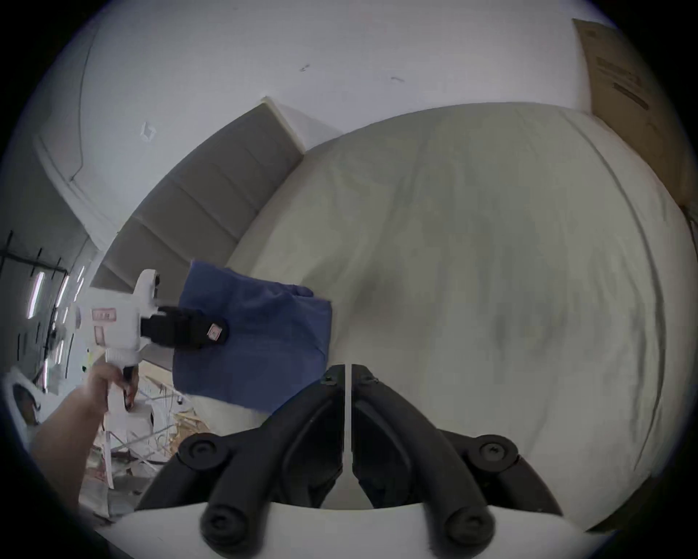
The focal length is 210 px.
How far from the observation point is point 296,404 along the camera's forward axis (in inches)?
2.61

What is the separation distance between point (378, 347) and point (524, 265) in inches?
8.31

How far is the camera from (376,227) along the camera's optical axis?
35.0cm

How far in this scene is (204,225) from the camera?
54.0 cm

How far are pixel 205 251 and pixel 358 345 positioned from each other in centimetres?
58.1

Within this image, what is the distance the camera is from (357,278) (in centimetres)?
30.6

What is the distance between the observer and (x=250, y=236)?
0.621m

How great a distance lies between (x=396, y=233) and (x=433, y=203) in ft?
0.289

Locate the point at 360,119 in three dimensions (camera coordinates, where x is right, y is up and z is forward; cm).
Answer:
(5.1, 72.8, 75.8)

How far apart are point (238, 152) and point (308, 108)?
420mm

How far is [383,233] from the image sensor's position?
333mm

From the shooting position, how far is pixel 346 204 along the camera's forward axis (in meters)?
0.435

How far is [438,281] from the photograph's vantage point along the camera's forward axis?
24.5 centimetres

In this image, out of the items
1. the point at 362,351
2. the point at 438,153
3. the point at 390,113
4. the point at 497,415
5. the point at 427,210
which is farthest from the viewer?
the point at 390,113

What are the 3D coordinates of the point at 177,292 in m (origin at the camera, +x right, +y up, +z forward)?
(-0.512, -0.038, 0.475)

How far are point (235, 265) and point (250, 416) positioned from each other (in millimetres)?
433

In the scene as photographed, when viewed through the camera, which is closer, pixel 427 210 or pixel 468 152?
pixel 427 210

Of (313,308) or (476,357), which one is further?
(313,308)

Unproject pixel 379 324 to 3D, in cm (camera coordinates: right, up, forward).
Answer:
(3.8, -5.5, 25.1)

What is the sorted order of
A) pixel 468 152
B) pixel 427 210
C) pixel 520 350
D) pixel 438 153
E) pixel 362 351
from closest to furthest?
pixel 520 350
pixel 362 351
pixel 427 210
pixel 468 152
pixel 438 153

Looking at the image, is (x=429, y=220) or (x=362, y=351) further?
(x=429, y=220)

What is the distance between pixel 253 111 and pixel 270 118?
0.097 metres

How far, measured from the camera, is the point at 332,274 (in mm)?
335
